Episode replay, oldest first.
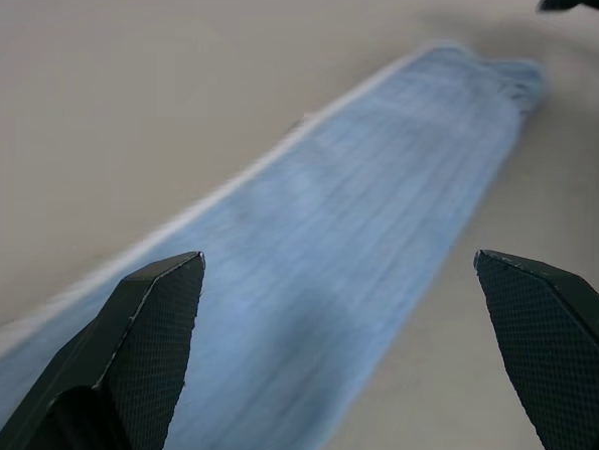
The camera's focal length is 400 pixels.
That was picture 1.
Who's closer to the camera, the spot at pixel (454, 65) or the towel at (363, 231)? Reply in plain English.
In this photo, of the spot at pixel (454, 65) and the towel at (363, 231), the one closer to the camera is the towel at (363, 231).
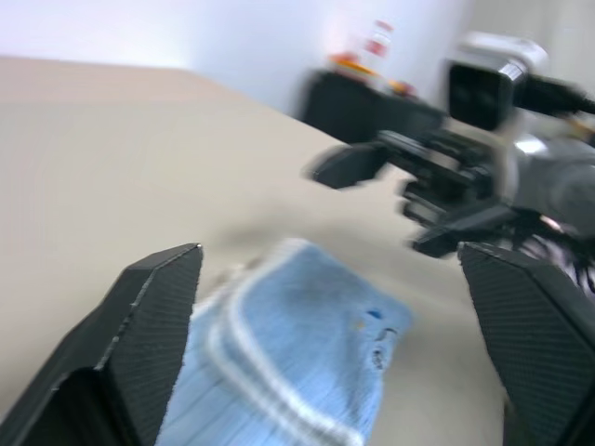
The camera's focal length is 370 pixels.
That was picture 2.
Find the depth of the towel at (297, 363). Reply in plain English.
From the viewpoint of this photo, the towel at (297, 363) is 20.9 cm away.
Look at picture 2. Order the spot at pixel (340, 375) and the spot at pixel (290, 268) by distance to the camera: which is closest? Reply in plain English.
Checking the spot at pixel (340, 375) against the spot at pixel (290, 268), the one with less depth is the spot at pixel (340, 375).
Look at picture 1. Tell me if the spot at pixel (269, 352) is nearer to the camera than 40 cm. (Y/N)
Y
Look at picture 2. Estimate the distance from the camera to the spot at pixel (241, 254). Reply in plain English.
The depth of the spot at pixel (241, 254) is 29.3 cm.
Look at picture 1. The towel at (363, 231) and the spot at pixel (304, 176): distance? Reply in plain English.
A straight line from the towel at (363, 231) to the spot at pixel (304, 176) would be 4.6 cm long.
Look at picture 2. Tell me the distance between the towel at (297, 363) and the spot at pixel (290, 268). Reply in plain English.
The segment joining the towel at (297, 363) and the spot at pixel (290, 268) has a length of 9.0 cm.
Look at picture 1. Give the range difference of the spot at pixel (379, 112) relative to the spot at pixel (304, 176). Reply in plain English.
Along the optical axis, the spot at pixel (379, 112) lies beyond the spot at pixel (304, 176) by 5.1 cm.
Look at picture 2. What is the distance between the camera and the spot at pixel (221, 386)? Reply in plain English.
The depth of the spot at pixel (221, 386) is 18.4 cm.
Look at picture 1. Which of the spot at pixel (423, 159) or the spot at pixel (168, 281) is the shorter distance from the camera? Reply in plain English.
Between the spot at pixel (423, 159) and the spot at pixel (168, 281), the one more in the foreground is the spot at pixel (168, 281).
